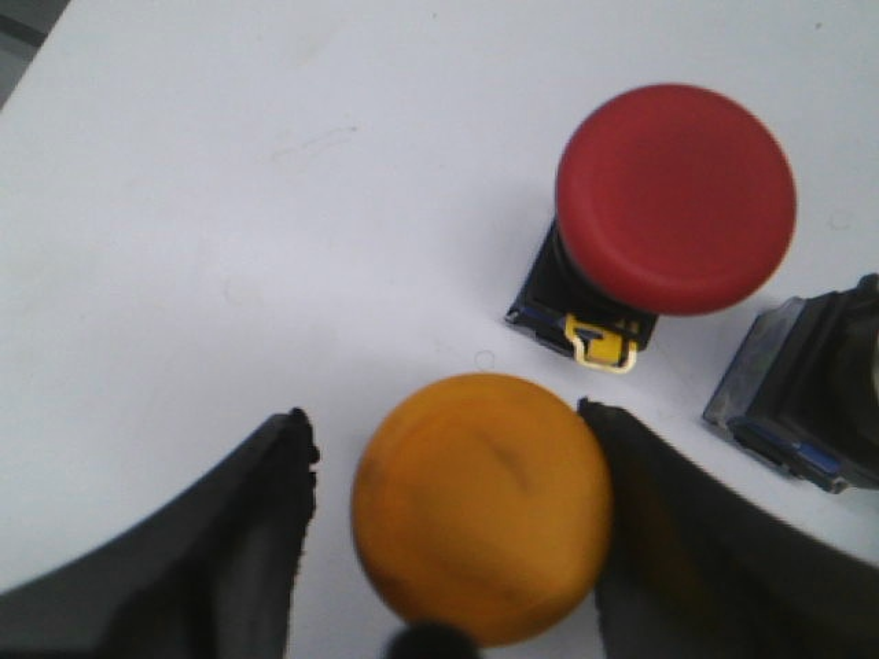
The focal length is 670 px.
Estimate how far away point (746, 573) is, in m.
0.07
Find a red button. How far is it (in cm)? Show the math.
Location: (676, 195)
Endpoints: (556, 199), (794, 199)
Apparent span = 794 - 556 = 238 px
Physical span ≈ 3.7 cm
Depth = focal length · physical span / apparent span = 670 · 3.7 / 238 = 10.4 cm
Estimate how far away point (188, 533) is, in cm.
7.9
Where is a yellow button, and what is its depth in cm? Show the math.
Location: (481, 501)
Endpoints: (359, 465), (607, 547)
Apparent span = √((607 - 359)² + (547 - 465)²) = 261 px
Physical span ≈ 4.0 cm
Depth = focal length · physical span / apparent span = 670 · 4.0 / 261 = 10.3 cm
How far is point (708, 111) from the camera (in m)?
0.11
